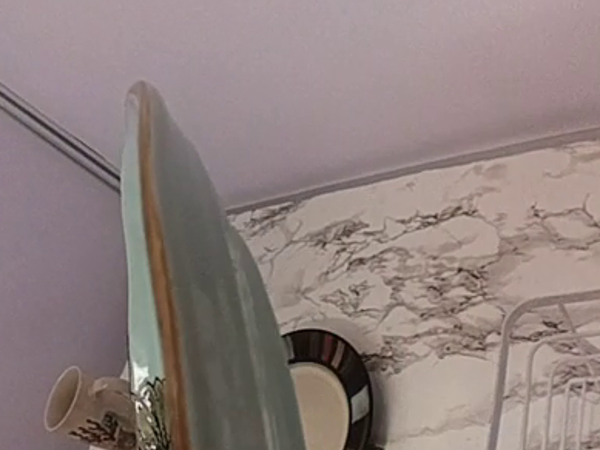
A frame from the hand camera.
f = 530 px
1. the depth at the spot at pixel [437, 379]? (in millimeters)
Roughly 434 mm.
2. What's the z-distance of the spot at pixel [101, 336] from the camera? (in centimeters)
Roughly 89.3 cm.
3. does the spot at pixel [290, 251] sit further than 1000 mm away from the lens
No.
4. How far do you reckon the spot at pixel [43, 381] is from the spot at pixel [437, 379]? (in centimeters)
Roughly 68.0 cm.
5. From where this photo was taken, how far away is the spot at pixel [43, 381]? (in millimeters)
Roughly 805 mm.
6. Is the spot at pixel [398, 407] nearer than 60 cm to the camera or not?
Yes.
